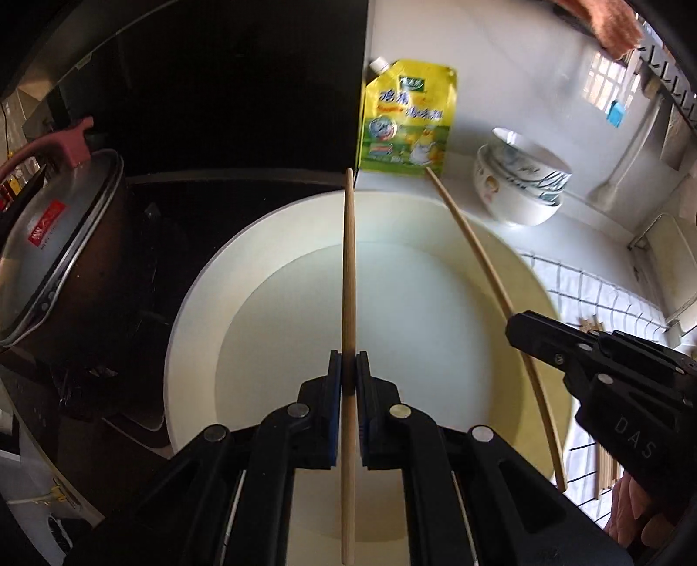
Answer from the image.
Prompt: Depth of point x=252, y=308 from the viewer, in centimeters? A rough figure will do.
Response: 22

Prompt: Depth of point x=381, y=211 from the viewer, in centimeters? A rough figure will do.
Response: 23

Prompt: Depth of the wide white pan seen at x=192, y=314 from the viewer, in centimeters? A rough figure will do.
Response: 16

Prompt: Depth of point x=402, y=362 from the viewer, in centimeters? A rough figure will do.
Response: 20

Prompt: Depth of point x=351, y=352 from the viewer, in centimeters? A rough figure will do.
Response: 12

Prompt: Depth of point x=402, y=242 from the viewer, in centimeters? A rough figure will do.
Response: 25

